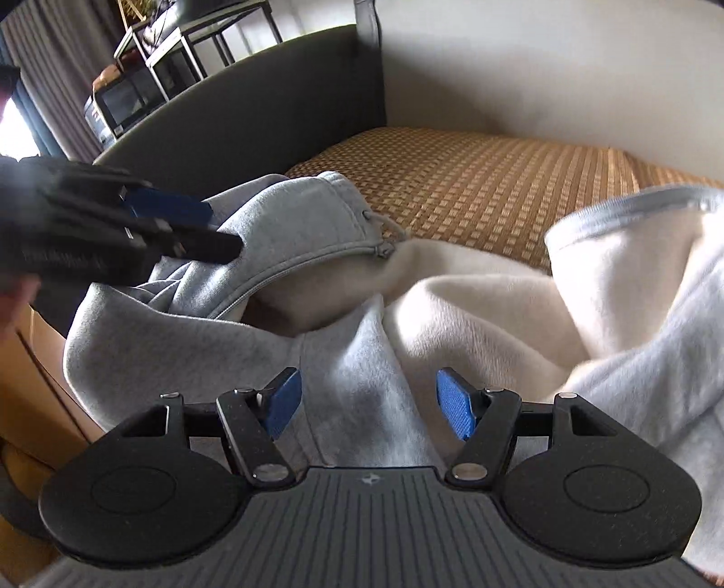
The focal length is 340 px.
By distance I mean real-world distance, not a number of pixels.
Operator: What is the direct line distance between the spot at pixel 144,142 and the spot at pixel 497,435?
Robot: 20.8 inches
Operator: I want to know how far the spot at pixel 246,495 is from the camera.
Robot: 2.0 inches
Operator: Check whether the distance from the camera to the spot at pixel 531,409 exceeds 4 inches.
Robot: no
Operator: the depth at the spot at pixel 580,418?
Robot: 3.0 inches
